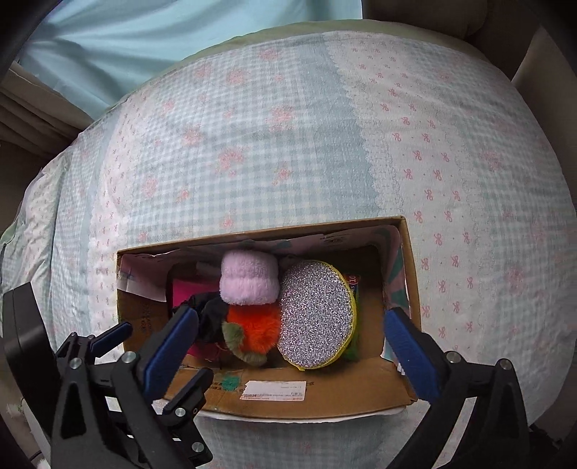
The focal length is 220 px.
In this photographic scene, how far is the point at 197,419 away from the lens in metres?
0.256

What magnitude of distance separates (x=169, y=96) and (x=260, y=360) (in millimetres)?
562

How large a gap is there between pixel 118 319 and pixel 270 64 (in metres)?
0.494

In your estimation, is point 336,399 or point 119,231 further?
point 119,231

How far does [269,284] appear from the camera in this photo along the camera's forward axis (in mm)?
208

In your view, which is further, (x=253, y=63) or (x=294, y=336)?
(x=253, y=63)

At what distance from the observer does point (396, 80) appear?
0.892 feet

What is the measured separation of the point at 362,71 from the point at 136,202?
1.582 feet

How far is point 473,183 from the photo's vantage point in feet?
0.755

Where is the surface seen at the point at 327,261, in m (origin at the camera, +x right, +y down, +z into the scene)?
(0.045, 0.018, 0.255)

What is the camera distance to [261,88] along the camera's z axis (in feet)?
1.051

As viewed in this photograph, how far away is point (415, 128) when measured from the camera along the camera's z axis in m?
0.258

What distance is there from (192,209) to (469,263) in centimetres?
40.3

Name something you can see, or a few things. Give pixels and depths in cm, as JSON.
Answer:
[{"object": "bed", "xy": [288, 126], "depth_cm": 29.7}, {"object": "white label", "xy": [273, 391], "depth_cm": 19.0}]

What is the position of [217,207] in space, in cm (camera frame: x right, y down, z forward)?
(-10.0, -5.5, 30.2)

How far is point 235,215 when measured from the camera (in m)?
0.294

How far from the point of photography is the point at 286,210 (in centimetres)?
28.1

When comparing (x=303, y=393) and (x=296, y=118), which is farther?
(x=296, y=118)
